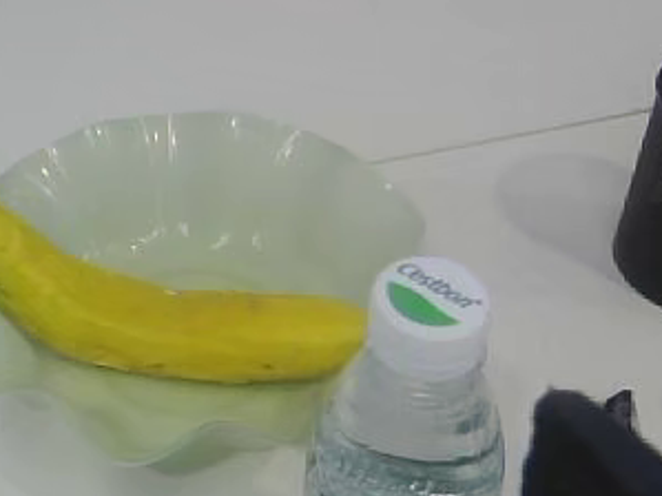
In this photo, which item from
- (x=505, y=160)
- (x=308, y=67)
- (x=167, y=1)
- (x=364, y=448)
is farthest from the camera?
(x=167, y=1)

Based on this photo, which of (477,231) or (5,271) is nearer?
(5,271)

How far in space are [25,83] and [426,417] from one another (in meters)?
0.45

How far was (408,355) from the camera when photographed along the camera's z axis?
289 mm

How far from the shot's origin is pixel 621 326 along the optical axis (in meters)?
0.55

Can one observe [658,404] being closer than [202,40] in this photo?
Yes

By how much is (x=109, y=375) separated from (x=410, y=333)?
0.25 metres

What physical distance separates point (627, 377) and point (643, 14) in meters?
0.34

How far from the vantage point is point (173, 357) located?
18.87 inches

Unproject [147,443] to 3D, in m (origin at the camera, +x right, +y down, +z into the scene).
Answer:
(-0.079, 0.085, 0.471)

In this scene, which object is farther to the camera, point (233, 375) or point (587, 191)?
point (587, 191)

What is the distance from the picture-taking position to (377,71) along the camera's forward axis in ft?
2.31

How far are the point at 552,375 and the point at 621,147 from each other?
19.3cm

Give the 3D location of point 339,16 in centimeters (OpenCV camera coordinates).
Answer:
(0.6, -16.1, 75.3)

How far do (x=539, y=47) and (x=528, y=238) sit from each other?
19.6cm

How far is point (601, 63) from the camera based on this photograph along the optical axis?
72.3 cm

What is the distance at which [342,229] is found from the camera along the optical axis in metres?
0.54

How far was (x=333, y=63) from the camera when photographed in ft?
2.33

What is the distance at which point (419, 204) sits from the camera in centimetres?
60.6

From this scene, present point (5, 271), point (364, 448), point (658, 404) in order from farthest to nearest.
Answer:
point (658, 404), point (5, 271), point (364, 448)

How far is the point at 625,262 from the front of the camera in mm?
568

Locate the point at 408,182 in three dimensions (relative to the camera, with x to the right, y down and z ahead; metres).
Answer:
(0.043, -0.037, 0.620)

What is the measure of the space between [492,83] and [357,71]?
0.09 meters
